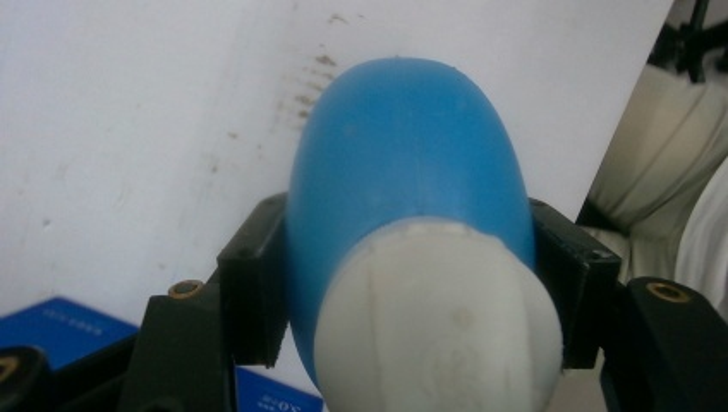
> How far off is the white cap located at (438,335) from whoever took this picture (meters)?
0.05 m
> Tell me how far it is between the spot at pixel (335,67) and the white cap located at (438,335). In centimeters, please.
27 cm
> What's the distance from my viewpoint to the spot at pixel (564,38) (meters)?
0.29 m
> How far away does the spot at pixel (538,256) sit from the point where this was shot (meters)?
0.09 m
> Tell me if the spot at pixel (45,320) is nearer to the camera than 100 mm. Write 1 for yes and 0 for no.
0
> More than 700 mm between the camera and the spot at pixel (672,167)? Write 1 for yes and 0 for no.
0
